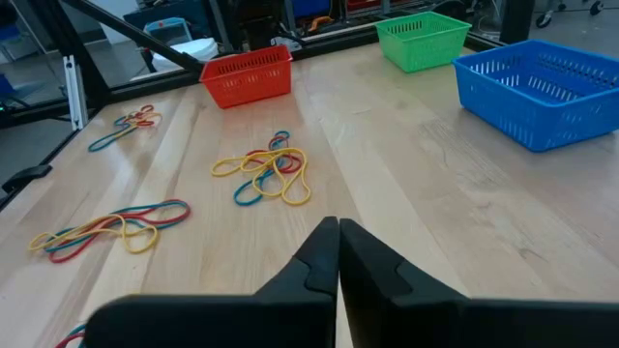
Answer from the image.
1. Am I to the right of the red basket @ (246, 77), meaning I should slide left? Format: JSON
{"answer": true}
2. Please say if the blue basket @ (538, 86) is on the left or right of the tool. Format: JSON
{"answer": "right"}
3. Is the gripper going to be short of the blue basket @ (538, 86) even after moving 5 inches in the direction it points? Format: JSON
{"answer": true}
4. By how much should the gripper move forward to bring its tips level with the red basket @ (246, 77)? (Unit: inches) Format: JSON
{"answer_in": 16.7}
